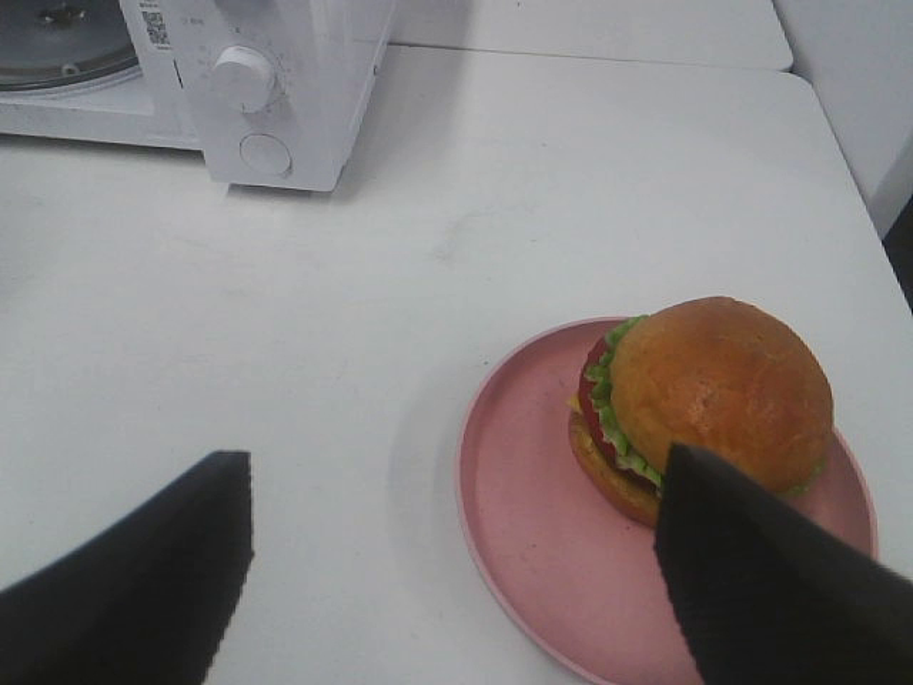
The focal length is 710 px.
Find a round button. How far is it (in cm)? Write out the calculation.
Location: (264, 153)
Opposite edges: (241, 154), (290, 154)
Span in the image = 290 − 241 = 49 px
True span ≈ 3.5 cm
Depth = focal length × true span ÷ span in the image = 710 × 3.5 ÷ 49 = 50.7 cm
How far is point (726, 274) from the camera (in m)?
0.501
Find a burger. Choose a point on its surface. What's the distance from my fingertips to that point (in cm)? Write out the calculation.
Where the fingertips would meet: at (457, 499), depth ≈ 12.0 cm
Burger: at (711, 374), depth ≈ 30.6 cm
Ahead = object depth − fingertip depth = 30.6 − 12.0 = 18.6 cm
Right of the fingertips ≈ 10.9 cm
Down from the fingertips ≈ -0.6 cm
Distance = √(ahead² + right² + down²) = √(18.6² + 10.9² + (-0.6)²) = 21.6 cm
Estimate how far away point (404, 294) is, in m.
0.480
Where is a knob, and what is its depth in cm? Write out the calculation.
Location: (243, 79)
Opposite edges: (230, 106), (258, 51)
Span in the image = √((258 − 230)² + (106 − 51)²) = 62 px
True span ≈ 3.8 cm
Depth = focal length × true span ÷ span in the image = 710 × 3.8 ÷ 62 = 43.5 cm
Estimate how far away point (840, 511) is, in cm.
36.3
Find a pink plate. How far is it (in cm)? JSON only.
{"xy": [568, 567], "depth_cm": 35.4}
